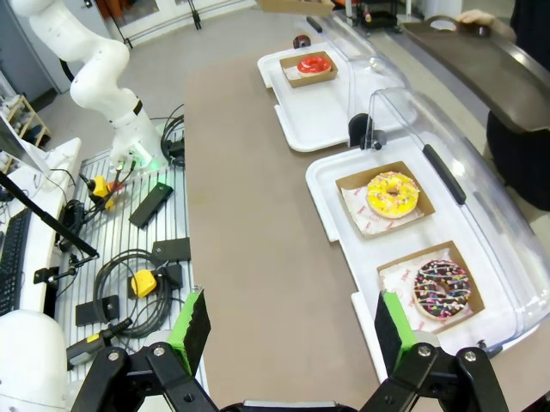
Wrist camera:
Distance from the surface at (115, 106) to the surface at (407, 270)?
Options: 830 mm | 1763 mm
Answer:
830 mm
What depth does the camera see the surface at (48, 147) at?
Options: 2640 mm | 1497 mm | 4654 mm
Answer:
2640 mm
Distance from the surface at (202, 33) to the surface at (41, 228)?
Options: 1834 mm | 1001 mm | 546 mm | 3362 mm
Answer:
3362 mm
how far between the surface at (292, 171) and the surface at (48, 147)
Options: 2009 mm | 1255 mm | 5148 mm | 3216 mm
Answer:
3216 mm
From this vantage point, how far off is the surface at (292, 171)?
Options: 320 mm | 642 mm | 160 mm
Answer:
642 mm
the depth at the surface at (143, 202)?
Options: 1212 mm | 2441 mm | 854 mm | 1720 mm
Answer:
854 mm
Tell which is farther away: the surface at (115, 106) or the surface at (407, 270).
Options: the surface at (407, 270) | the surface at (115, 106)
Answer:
the surface at (115, 106)
